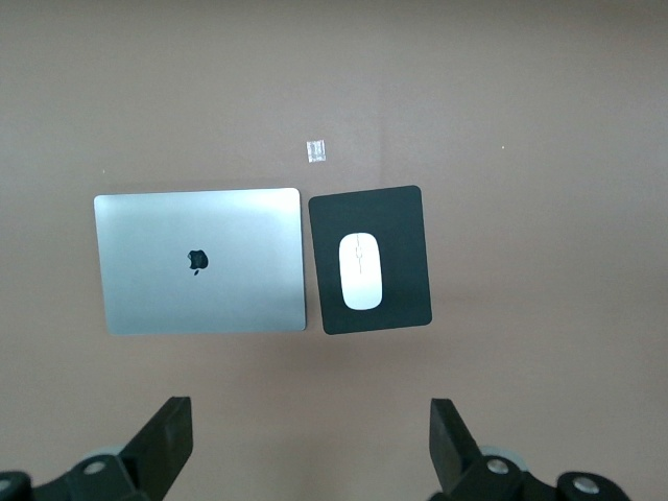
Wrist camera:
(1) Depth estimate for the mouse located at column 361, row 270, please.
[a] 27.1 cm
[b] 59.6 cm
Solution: b
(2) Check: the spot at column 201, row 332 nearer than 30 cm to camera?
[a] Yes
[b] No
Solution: b
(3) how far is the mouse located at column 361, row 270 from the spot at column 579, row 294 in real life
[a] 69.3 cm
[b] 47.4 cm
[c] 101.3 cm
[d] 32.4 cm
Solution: d
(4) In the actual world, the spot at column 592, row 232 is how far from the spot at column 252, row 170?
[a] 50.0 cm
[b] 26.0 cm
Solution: a
